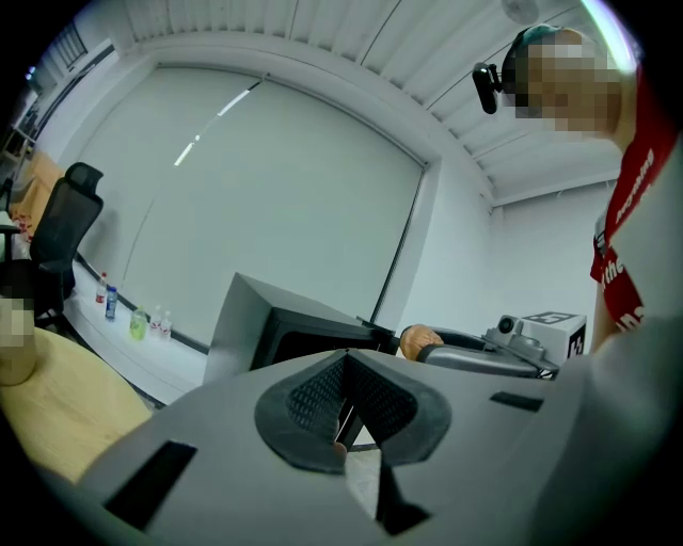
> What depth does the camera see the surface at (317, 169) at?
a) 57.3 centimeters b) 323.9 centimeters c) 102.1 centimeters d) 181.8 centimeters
c
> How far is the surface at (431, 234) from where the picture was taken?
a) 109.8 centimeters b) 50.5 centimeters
a
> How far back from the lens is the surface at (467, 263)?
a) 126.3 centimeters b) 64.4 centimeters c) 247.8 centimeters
a
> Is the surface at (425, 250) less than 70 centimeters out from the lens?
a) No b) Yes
a
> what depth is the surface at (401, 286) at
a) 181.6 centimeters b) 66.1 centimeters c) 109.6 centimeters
c
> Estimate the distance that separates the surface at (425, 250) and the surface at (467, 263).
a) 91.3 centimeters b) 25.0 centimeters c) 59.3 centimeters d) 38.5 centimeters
c
